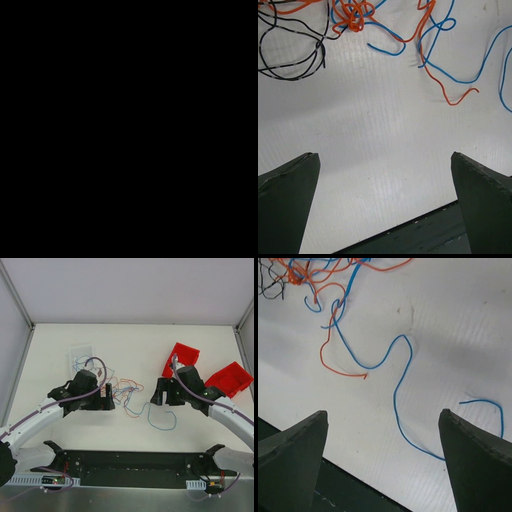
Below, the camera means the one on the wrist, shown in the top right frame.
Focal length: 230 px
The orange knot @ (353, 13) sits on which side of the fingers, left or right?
Left

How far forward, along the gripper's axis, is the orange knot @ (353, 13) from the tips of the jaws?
4.3 in

